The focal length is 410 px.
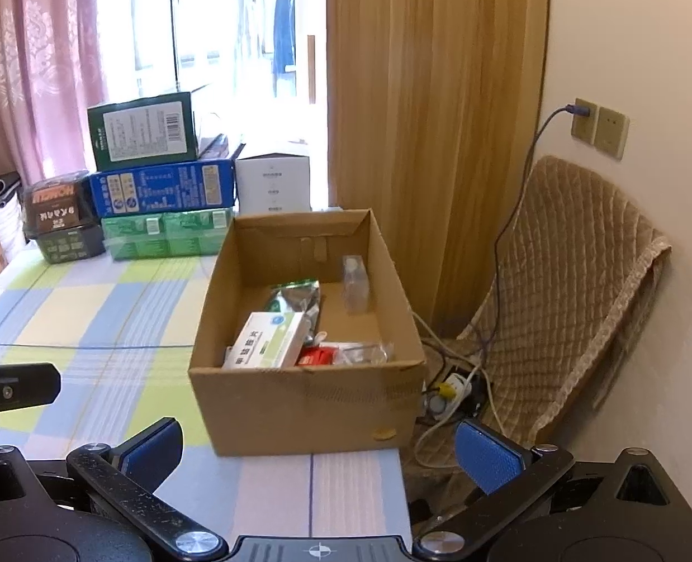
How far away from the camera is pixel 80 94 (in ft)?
4.543

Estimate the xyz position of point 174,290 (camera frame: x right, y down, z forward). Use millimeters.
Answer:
(-293, 12, 677)

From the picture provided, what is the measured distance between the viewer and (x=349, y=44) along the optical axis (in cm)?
76.3

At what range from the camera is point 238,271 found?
0.648m

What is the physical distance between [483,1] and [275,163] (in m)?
0.589

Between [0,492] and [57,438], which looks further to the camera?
[57,438]

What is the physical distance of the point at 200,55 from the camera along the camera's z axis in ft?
6.116

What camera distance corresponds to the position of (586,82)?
0.684 metres

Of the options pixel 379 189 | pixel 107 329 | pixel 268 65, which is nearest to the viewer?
pixel 107 329

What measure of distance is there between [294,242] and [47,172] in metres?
1.629

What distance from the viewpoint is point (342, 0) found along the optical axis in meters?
0.708

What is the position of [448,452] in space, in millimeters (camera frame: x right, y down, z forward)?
(211, 341, 774)

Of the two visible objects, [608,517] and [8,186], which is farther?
[8,186]

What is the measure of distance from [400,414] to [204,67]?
2133mm

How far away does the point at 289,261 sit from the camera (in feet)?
2.173

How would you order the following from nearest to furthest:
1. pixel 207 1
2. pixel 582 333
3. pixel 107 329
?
pixel 107 329, pixel 582 333, pixel 207 1

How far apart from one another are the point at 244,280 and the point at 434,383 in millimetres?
461

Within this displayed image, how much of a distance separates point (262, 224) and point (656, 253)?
0.608 meters

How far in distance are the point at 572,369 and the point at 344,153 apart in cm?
64.0

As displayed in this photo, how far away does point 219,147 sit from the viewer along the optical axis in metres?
0.742

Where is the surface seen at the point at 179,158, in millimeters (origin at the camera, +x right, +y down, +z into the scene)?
(-286, -218, 668)

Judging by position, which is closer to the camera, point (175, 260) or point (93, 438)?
point (93, 438)

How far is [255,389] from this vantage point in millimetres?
355
